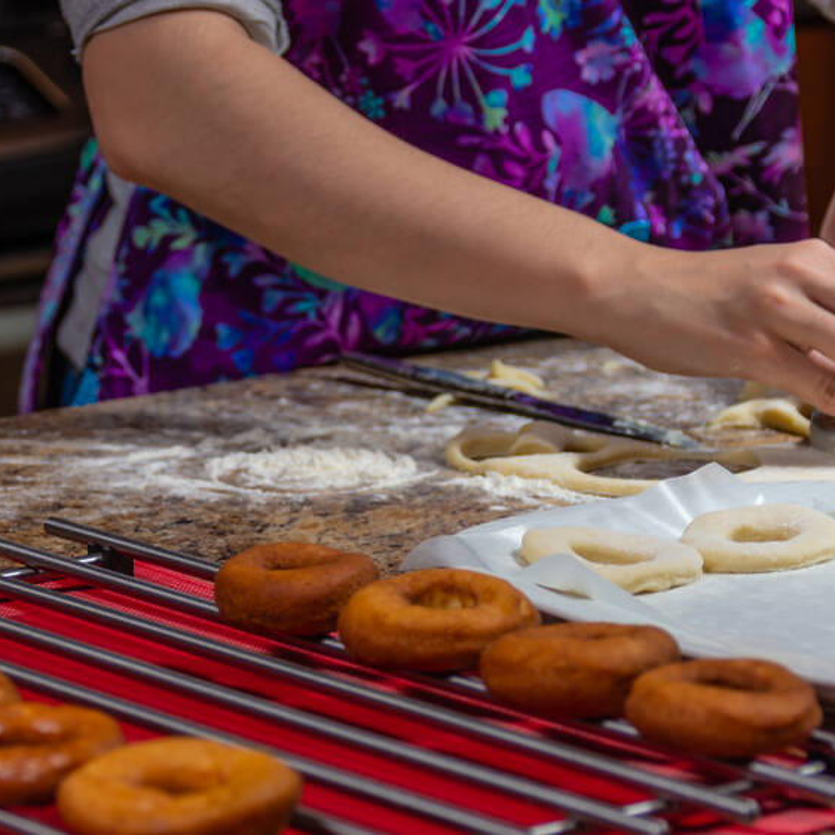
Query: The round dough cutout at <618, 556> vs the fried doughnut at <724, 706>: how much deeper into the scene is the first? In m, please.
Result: 0.259m
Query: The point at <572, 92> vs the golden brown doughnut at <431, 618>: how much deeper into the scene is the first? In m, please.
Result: 0.752m
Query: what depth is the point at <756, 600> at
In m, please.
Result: 1.150m
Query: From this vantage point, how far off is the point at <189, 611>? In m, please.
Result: 1.108m
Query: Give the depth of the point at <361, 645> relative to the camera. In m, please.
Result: 1.033m
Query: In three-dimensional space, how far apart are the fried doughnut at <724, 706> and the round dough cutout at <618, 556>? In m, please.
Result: 0.264m
